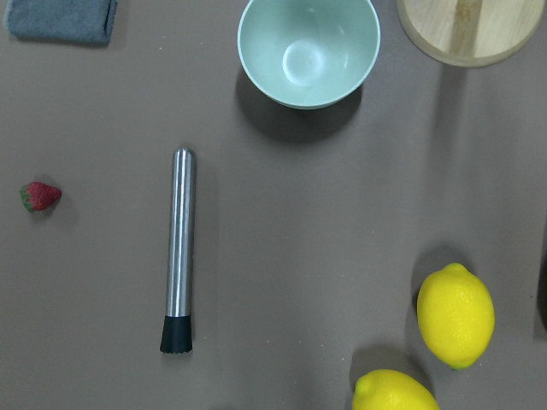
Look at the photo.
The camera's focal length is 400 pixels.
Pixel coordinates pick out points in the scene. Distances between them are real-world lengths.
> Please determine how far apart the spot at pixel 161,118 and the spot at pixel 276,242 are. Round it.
0.19 m.
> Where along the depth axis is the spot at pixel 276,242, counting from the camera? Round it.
0.41 m.
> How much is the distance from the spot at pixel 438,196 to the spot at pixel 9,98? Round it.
0.49 m.
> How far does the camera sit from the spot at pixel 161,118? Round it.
0.44 m.
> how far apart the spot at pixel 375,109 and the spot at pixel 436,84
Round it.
0.07 m.
